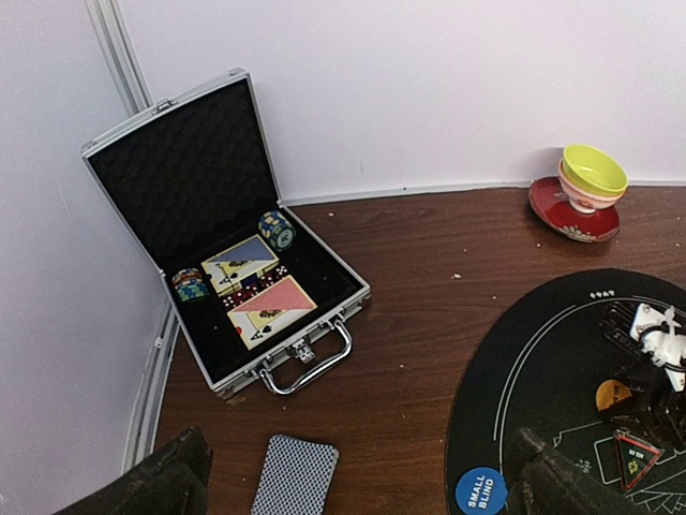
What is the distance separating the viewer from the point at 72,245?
32.5 cm

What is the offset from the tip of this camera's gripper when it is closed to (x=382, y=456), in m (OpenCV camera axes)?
(0.027, 0.123, 0.214)

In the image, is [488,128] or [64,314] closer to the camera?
[64,314]

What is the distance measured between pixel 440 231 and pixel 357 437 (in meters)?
0.302

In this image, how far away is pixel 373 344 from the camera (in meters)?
0.390

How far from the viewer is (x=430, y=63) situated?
434 millimetres

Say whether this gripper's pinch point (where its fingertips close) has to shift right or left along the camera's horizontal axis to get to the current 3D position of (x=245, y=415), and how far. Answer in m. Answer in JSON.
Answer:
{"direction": "left", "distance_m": 0.112}

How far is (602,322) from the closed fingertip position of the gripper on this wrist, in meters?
0.257

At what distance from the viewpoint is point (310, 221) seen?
21.26 inches

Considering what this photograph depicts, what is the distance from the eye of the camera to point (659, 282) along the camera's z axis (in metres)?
0.387

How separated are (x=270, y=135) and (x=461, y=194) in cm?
31.1

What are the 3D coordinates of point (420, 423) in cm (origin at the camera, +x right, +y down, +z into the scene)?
(6.6, 15.0, 32.5)

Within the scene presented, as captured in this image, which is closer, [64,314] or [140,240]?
[64,314]

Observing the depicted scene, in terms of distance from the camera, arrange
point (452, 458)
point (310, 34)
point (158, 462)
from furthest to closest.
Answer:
point (310, 34)
point (452, 458)
point (158, 462)

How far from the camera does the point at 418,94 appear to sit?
468mm

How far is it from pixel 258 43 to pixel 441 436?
513mm

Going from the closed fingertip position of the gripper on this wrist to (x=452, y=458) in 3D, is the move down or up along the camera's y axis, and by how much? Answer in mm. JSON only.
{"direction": "down", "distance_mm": 123}

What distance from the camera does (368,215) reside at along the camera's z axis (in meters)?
0.536

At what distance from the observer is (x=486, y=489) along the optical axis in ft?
0.877

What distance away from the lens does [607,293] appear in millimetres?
391

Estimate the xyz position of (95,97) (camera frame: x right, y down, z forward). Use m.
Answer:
(-0.333, -0.223, 0.351)

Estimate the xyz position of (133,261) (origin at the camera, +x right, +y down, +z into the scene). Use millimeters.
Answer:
(-310, -10, 447)

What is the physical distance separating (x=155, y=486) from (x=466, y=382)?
1.087ft

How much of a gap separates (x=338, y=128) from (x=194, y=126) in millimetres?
219

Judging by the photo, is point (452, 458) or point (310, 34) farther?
point (310, 34)

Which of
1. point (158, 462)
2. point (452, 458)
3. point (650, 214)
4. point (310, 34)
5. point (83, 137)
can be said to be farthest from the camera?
point (650, 214)

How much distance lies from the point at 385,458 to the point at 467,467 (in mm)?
78
